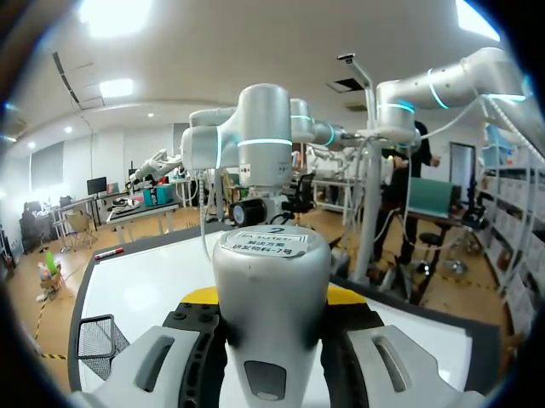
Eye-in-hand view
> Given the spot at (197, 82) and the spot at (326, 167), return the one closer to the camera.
the spot at (197, 82)
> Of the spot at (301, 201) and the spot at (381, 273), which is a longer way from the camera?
the spot at (301, 201)
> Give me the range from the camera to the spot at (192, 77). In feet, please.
7.1 ft
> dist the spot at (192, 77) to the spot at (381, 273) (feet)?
11.9 ft
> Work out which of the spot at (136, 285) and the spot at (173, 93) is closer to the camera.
the spot at (136, 285)
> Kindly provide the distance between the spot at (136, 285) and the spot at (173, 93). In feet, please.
12.2 ft
